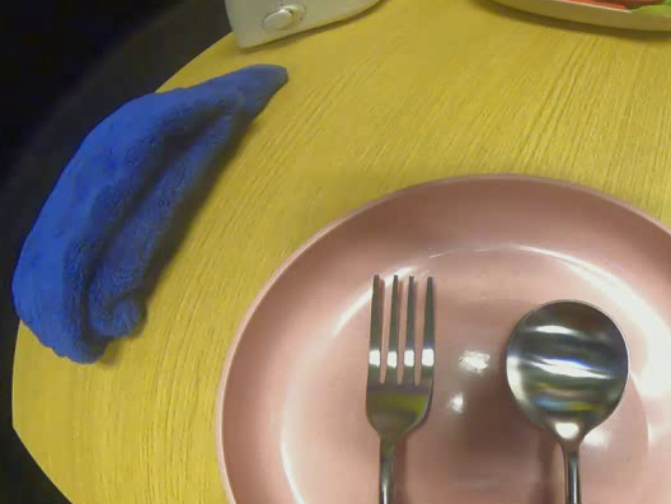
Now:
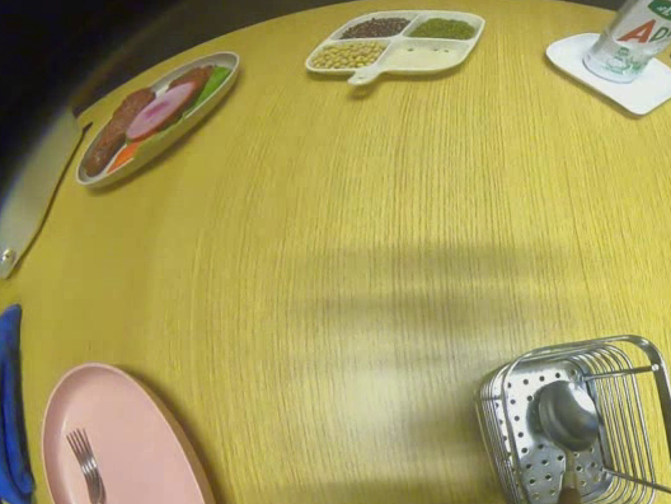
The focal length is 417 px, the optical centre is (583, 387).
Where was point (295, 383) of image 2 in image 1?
out of view
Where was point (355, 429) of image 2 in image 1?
out of view
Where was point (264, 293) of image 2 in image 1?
out of view
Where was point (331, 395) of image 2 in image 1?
out of view
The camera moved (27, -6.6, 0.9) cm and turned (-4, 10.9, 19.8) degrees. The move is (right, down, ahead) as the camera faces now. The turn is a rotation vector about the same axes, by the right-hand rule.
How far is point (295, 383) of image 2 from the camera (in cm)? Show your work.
Same point in image 1: out of view, so can't triangulate
Depth by eye ~ 21.7 cm
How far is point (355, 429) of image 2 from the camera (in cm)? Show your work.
Same point in image 1: out of view, so can't triangulate
Depth by eye ~ 23.0 cm
